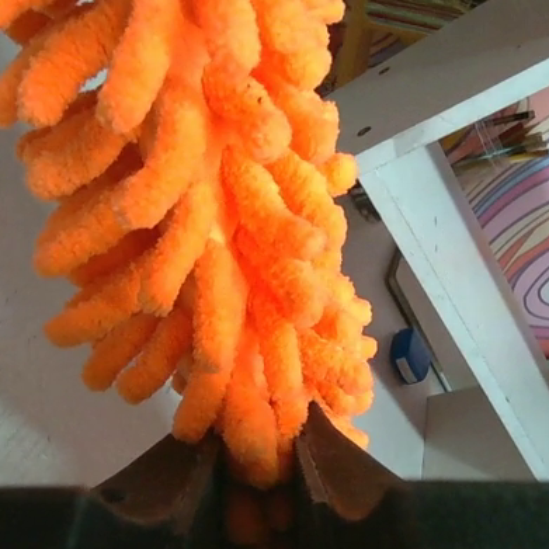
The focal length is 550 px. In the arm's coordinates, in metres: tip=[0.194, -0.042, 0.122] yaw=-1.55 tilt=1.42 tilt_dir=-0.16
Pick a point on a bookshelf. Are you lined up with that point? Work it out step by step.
Bookshelf: at (521, 41)
Going straight down, the gripper lands at: (19, 457)
Gap right in the picture ≈ 0.097 m
Gap up in the picture ≈ 0.183 m
Picture right, in the arm's axes = (cos(yaw), sin(yaw)) = (cos(-1.55), sin(-1.55)) = (0.021, -1.000)
Picture up, in the arm's axes = (-sin(yaw), cos(yaw)) = (1.000, 0.021)
Move = gap right × picture right + gap up × picture up = 0.097 × (0.021, -1.000) + 0.183 × (1.000, 0.021) = (0.185, -0.093) m
New position = tip + move = (0.194, -0.042) + (0.185, -0.093) = (0.379, -0.135) m
Distance to move = √(0.185² + (-0.093)²) = 0.207 m
Lined up (within 0.02 m)? 0.207 ≥ 0.02, so no
